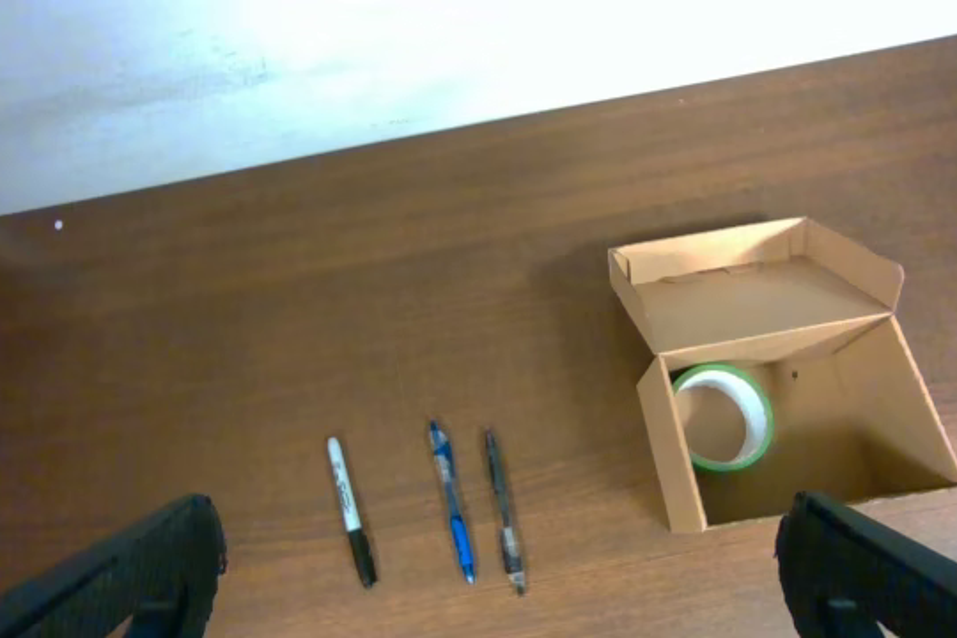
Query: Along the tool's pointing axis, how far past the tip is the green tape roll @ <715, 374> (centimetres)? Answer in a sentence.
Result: In the pointing direction, the distance still to close between the jaws and the green tape roll @ <715, 374> is 35.4 centimetres.
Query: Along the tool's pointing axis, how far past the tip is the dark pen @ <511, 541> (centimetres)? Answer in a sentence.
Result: In the pointing direction, the distance still to close between the jaws and the dark pen @ <511, 541> is 29.4 centimetres.
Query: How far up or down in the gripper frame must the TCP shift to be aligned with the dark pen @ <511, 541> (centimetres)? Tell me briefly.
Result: It's 32.1 centimetres down in the gripper's frame.
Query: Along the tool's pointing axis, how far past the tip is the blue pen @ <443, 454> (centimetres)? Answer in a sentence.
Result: In the pointing direction, the distance still to close between the jaws and the blue pen @ <443, 454> is 35.0 centimetres.
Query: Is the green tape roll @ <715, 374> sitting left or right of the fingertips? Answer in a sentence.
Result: Compared with the jaws, the green tape roll @ <715, 374> is off to the right.
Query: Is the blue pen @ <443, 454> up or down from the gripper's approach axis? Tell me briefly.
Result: It's down.
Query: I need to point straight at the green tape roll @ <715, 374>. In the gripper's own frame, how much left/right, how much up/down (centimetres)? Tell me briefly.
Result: The gripper should go 17.5 centimetres right and 18.8 centimetres down.
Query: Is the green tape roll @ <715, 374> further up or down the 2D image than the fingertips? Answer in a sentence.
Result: In the 2D image, the green tape roll @ <715, 374> appears further up.
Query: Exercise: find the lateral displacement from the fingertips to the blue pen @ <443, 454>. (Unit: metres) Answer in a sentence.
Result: In the left-right direction, the blue pen @ <443, 454> is displaced from the claw by 0.063 metres left.
